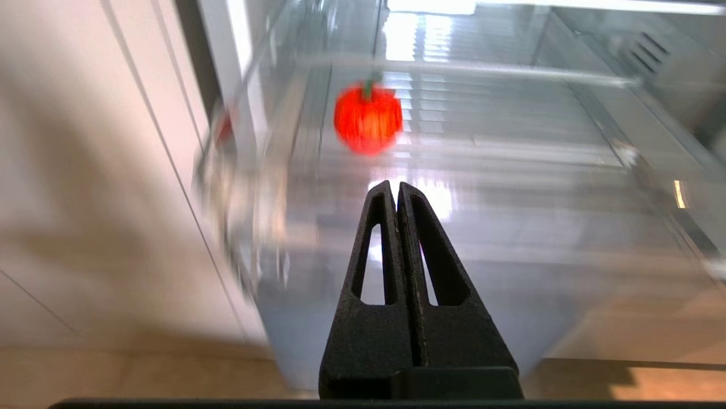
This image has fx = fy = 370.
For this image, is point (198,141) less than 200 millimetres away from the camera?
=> Nope.
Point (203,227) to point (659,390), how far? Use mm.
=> 1255 millimetres.
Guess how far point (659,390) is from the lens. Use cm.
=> 99.9 centimetres.
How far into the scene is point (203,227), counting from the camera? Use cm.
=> 62.3 centimetres.
